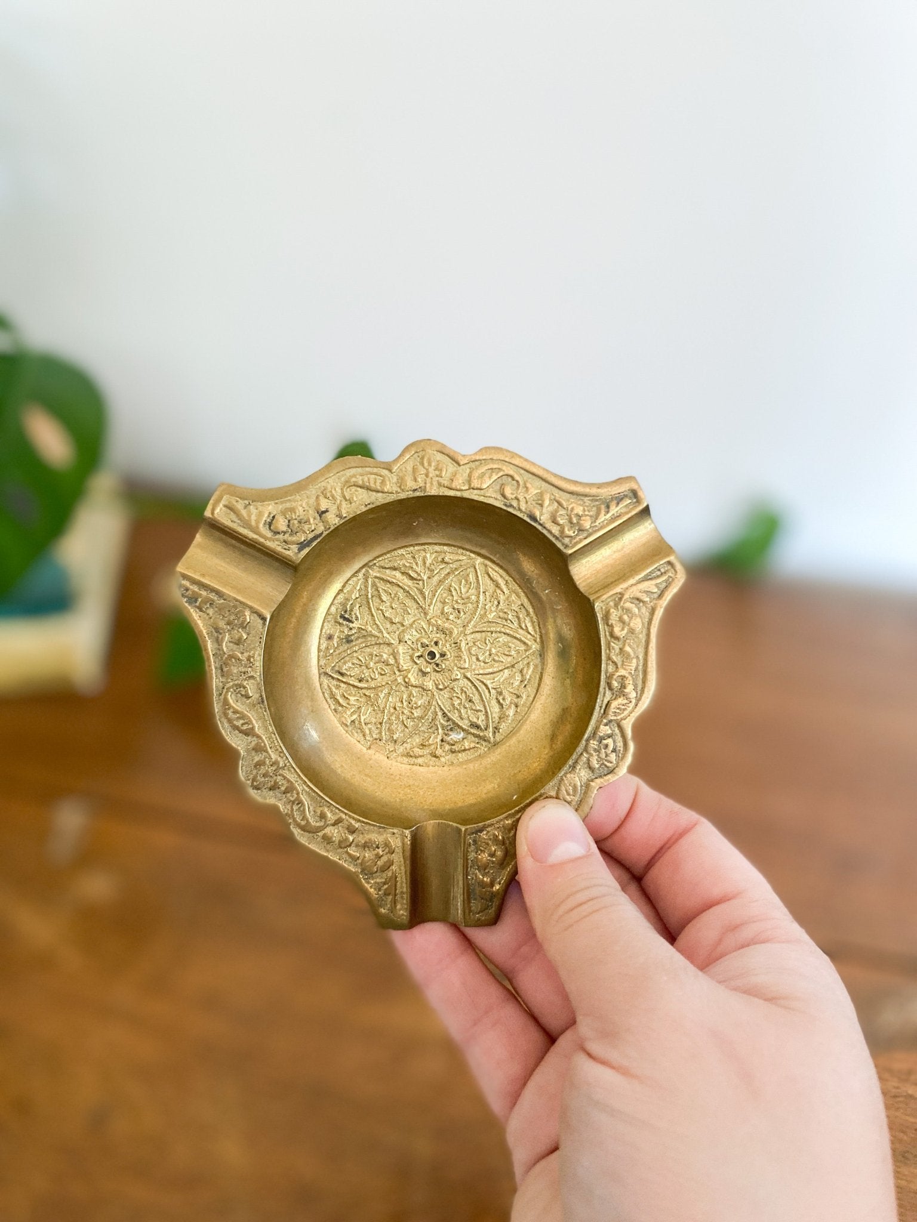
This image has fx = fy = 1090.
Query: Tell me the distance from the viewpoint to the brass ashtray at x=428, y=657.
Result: about 25.5 cm
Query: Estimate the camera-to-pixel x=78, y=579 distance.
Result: about 36.6 cm
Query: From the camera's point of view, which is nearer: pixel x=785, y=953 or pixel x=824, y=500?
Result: pixel x=785, y=953
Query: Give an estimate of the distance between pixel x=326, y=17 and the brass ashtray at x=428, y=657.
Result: about 15.7 cm
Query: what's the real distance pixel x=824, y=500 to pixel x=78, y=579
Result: about 25.3 cm
